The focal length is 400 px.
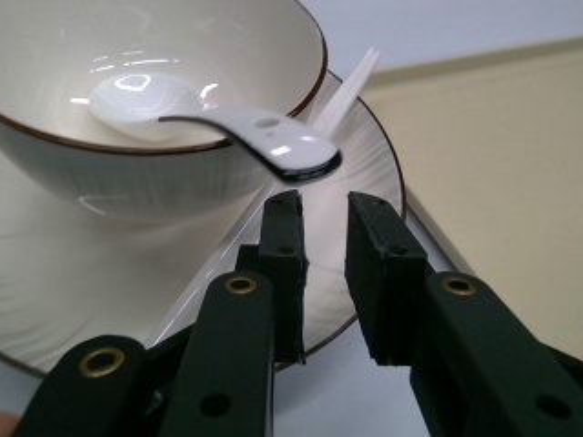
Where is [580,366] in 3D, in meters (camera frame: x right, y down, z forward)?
(0.043, 0.022, 0.059)

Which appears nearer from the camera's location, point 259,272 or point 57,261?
point 259,272

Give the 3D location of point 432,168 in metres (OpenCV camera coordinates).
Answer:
(0.076, -0.027, 0.214)

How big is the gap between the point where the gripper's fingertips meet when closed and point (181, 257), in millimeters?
69

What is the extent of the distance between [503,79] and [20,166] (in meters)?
0.298

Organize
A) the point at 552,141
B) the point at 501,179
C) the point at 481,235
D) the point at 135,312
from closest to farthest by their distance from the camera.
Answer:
the point at 135,312 → the point at 481,235 → the point at 501,179 → the point at 552,141

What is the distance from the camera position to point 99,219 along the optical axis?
158mm

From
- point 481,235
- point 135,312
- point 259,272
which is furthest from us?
point 481,235

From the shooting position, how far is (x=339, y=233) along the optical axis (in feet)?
0.577

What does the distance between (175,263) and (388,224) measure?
0.098 meters

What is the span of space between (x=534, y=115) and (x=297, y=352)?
26.4 cm

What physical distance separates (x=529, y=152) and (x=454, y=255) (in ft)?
0.356

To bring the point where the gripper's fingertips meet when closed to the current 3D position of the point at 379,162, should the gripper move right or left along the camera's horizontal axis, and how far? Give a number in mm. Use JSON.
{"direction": "right", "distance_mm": 31}

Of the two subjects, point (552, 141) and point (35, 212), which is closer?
point (35, 212)

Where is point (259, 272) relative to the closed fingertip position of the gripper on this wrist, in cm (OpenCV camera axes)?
(-1.4, 0.4, -3.7)

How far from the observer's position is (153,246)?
15.6cm

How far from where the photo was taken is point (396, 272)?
74 mm

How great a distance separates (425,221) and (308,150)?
0.122 meters

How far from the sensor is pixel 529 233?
0.202 metres

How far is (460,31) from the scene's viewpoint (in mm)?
320

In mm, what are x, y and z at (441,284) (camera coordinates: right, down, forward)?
(27, 12, 71)

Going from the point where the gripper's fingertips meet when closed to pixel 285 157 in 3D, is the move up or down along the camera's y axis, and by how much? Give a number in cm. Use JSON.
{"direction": "up", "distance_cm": 1.9}

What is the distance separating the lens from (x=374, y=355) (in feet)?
0.260

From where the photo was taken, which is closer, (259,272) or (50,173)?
(259,272)

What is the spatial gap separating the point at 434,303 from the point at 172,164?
6.7cm

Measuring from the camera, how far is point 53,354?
4.44 inches

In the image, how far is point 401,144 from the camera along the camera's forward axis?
220 millimetres
